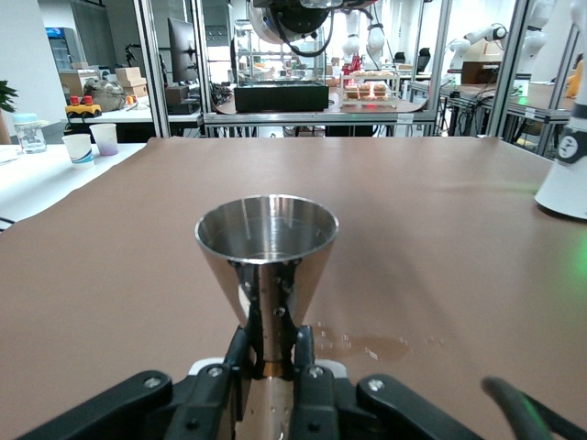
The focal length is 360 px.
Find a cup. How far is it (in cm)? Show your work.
Location: (78, 144)
Endpoints: (75, 134), (80, 167)
Size in pixels = √((80 - 75)² + (167 - 134)²) = 33 px
Actual size ≈ 8.9 cm
Depth = focal length × actual size / size in pixels = 360 × 8.9 / 33 = 97.1 cm
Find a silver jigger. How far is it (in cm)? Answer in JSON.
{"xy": [266, 245], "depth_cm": 14.2}
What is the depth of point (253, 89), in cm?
175.3
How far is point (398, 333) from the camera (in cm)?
36.9
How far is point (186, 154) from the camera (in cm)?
105.1
